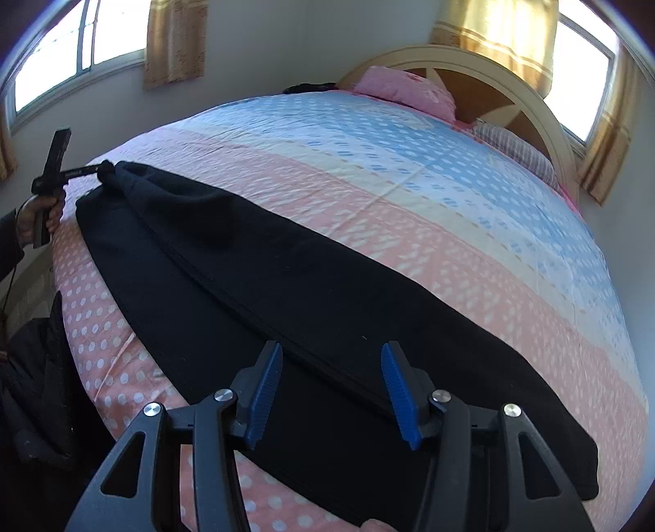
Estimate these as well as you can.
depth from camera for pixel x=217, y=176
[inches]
About 14.2 in.

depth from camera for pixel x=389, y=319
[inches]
About 8.3 in.

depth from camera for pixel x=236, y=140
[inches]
About 18.4 in.

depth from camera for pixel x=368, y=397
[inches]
About 6.5 in.

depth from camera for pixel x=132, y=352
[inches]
About 6.6 in.

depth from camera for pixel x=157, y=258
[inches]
About 8.9 in.

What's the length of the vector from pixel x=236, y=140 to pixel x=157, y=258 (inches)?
About 14.8 in.

